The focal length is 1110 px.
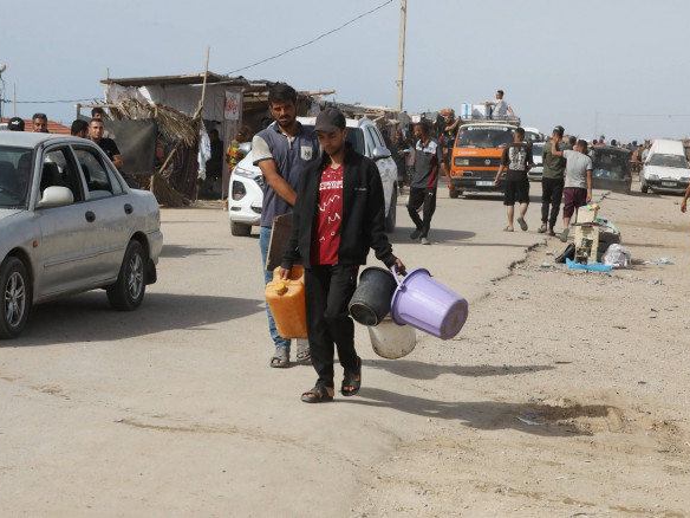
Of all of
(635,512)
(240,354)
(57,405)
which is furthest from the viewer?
(240,354)

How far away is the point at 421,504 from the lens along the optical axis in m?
5.21

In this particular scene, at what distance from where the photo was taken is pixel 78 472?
528 cm

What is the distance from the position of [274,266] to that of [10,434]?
237 centimetres

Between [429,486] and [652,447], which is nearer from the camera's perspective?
[429,486]

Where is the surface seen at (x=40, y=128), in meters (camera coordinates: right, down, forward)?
(-3.72, -1.60, 13.62)

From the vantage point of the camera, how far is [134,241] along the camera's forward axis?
10474 mm

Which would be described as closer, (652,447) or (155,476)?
(155,476)

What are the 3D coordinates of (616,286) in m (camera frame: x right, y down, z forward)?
(3.60, 0.37, 14.75)

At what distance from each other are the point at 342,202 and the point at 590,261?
35.2 feet

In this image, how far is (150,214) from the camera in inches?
426

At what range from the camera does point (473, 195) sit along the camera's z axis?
3557 centimetres

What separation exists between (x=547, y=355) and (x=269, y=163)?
3.27 metres

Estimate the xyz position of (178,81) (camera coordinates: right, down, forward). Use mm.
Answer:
(-3927, -4207, 26322)

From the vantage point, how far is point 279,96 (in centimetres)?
764

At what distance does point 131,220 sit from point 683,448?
5554 millimetres

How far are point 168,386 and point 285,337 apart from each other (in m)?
0.83

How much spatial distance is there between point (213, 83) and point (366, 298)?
2001cm

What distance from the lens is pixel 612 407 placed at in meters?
7.85

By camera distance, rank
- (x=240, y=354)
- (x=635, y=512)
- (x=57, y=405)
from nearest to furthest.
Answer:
1. (x=635, y=512)
2. (x=57, y=405)
3. (x=240, y=354)

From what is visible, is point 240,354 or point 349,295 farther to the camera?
point 240,354

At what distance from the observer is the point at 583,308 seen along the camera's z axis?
1260 centimetres

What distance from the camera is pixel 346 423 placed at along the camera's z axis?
657cm
